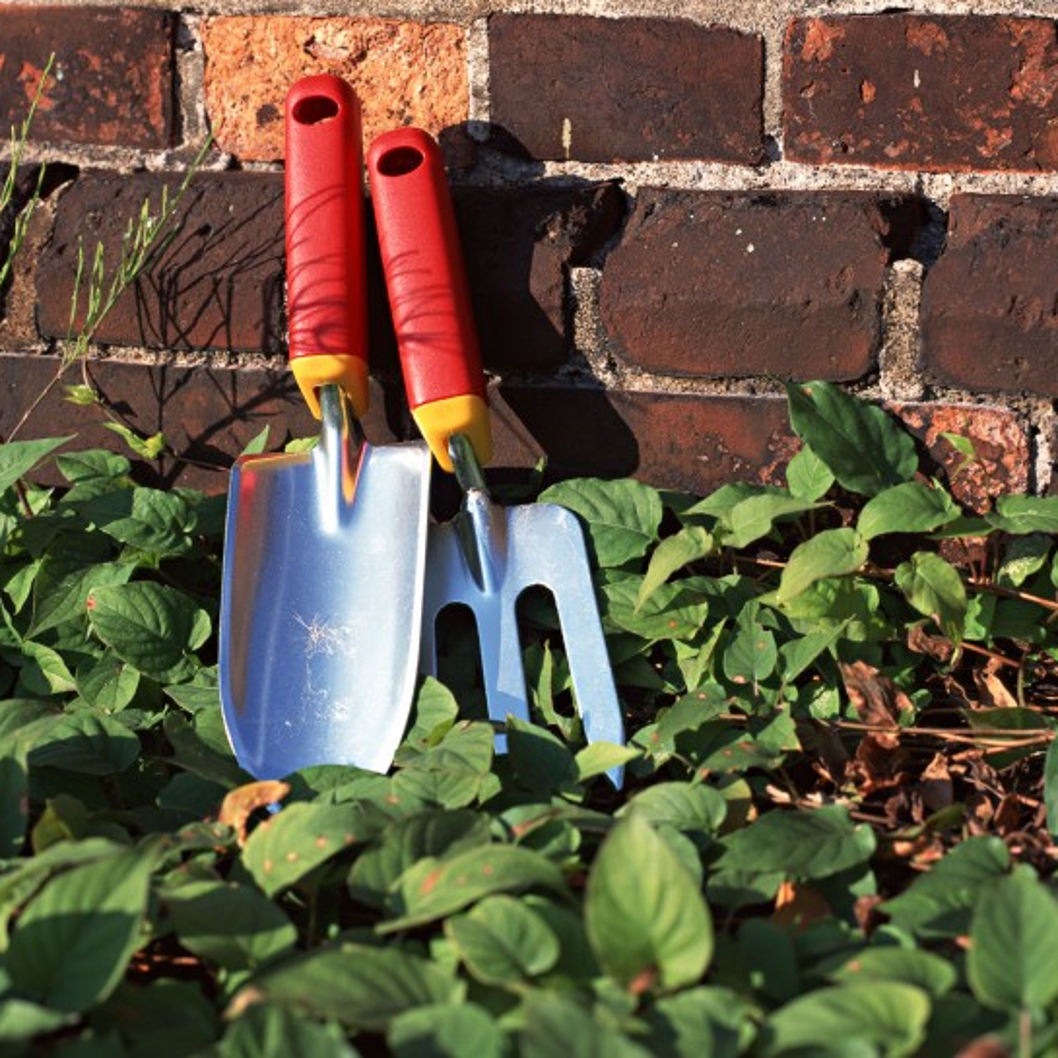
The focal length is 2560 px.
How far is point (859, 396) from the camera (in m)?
0.994
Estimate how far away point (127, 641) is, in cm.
97.8
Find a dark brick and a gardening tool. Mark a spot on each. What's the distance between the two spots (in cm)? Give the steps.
Dark brick: at (132, 389), depth: about 107.6 cm
Gardening tool: at (323, 501), depth: about 101.2 cm
Offset across the image: about 9.7 cm
Depth offset = 107.6 - 101.2 = 6.4 cm
Distance = sqrt(offset across the image^2 + depth offset^2) = sqrt(9.7^2 + 6.4^2) = 11.6 cm
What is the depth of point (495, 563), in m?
0.985
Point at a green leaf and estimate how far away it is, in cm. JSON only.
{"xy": [358, 985], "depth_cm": 76.2}
